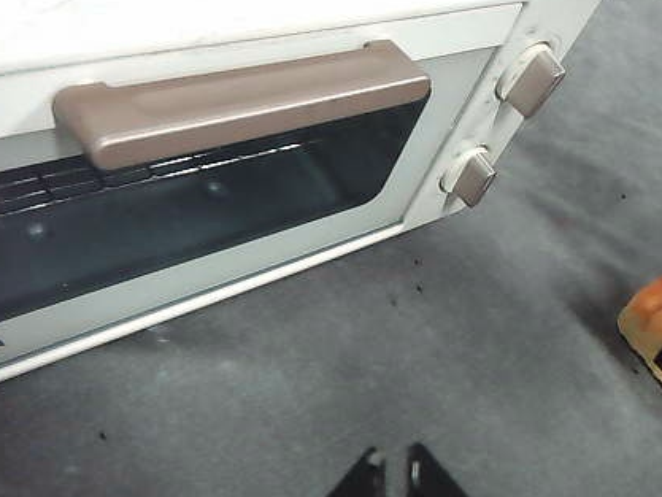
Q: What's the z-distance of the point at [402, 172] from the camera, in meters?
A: about 0.403 m
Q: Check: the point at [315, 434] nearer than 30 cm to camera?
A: nope
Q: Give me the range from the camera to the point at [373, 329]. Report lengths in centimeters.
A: about 44.6 cm
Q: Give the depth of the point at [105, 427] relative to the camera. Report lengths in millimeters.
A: about 361 mm
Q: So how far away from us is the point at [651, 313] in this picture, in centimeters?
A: about 47.3 cm
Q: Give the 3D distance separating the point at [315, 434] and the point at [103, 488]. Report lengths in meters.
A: about 0.108 m
